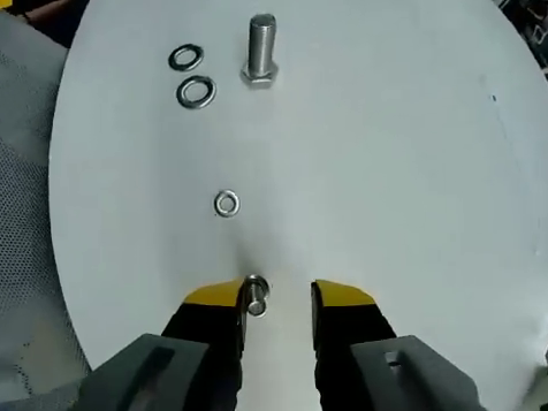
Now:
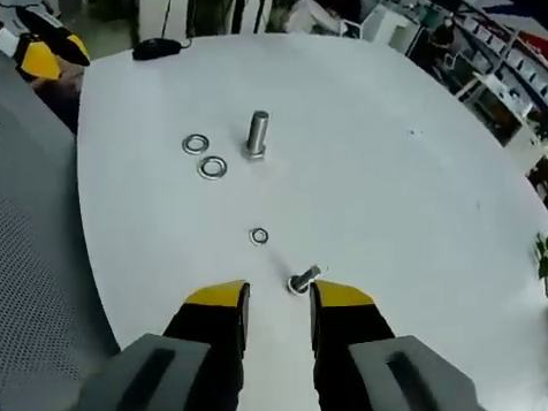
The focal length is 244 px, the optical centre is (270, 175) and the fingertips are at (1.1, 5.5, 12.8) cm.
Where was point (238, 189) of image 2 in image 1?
[221, 126]
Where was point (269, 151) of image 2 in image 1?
[283, 75]
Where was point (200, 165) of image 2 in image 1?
[183, 86]
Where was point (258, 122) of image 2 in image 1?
[259, 32]
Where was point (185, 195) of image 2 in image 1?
[157, 127]
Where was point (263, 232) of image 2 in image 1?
[232, 200]
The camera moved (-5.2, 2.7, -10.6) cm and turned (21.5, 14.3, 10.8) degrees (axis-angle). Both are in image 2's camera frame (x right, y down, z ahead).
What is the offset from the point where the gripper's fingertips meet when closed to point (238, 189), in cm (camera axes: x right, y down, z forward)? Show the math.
Same point in image 1: (221, 126)
Lens distortion: small
With the camera's turn undone = (221, 126) rotated by (-21.5, -14.3, -10.8) degrees = (152, 236)
Disparity in x = 152 - 238 = -86 px
Pixels from centre = 152 - 270 = -118 px
Depth = (focal length × move right - pixels from centre × move ahead) / disparity = (244 × (-5.2) - (-118) × (-10.6)) / (-86) = (-1268.8 - 1250.8) / (-86) = -2519.6 / (-86) = 29.3 cm
Right of the camera = (x - centre x) × depth / focal length = (238 - 270) × 29.3 / 244 = -3.8 cm
Down from the camera = (y - centre y) × depth / focal length = (189 - 175) × 29.3 / 244 = 1.7 cm
Offset = (right, down, depth) - fingertips = (-3.8, 1.7, 29.3) - (1.1, 5.5, 12.8) = (-4.9, -3.8, 16.5) cm
Between the fingers? no
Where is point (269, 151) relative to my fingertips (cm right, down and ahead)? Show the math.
Same point in image 1: (283, 75)
Lens distortion: small
With the camera's turn undone = (283, 75) rotated by (-21.5, -14.3, -10.8) degrees = (213, 175)
Disparity in x = 213 - 269 = -56 px
Pixels from centre = 213 - 270 = -57 px
Depth = (focal length × move right - pixels from centre × move ahead) / disparity = (244 × (-5.2) - (-57) × (-10.6)) / (-56) = (-1268.8 - 604.2) / (-56) = -1873 / (-56) = 33.4 cm
Right of the camera = (x - centre x) × depth / focal length = (269 - 270) × 33.4 / 244 = -0.1 cm
Down from the camera = (y - centre y) × depth / focal length = (151 - 175) × 33.4 / 244 = -3.3 cm
Offset = (right, down, depth) - fingertips = (-0.1, -3.3, 33.4) - (1.1, 5.5, 12.8) = (-1.2, -8.8, 20.6) cm
Between the fingers? no
